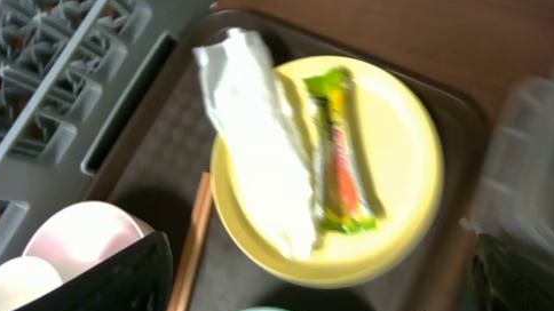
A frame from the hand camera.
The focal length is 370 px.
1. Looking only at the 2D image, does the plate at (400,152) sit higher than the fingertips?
yes
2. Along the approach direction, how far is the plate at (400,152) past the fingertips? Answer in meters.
0.199 meters
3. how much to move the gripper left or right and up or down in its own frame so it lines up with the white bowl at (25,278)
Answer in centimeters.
left by 19.7 centimeters / down by 12.4 centimeters
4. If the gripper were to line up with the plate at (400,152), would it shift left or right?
right
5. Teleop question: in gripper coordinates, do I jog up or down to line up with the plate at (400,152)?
down
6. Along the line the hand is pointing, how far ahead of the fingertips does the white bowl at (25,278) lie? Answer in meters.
0.111 meters
